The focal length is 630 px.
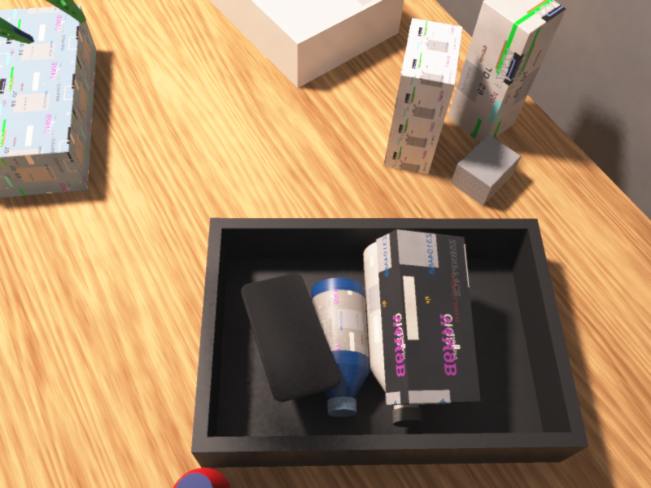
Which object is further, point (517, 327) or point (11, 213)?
point (11, 213)

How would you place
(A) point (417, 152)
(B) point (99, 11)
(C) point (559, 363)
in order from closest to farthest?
(C) point (559, 363)
(A) point (417, 152)
(B) point (99, 11)

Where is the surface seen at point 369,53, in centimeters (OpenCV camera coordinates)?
(6.7, -29.3, 97.0)

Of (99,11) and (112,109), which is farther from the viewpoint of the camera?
(99,11)

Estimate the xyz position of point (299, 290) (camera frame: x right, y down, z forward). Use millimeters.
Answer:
(-29, 52, 701)

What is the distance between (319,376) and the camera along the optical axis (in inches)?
24.96

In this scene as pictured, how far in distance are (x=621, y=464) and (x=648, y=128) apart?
0.441m

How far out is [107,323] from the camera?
733 millimetres

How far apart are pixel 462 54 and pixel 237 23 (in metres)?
0.351

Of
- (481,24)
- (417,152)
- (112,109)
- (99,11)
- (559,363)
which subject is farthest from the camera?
(99,11)

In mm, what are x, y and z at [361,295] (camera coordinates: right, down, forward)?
(40, 58, 707)

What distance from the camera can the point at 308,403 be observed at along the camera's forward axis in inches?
27.26

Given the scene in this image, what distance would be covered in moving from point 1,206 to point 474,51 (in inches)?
24.86

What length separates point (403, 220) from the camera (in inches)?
28.80

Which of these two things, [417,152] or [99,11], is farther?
[99,11]

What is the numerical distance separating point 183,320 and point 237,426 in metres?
0.141

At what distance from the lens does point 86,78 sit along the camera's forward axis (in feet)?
2.870

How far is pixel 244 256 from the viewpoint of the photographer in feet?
2.543

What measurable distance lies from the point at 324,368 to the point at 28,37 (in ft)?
1.304

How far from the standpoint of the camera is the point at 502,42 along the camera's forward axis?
0.751 meters

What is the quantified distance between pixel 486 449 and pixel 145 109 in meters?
0.634

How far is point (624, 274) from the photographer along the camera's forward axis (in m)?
0.793

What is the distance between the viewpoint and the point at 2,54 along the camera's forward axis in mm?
829
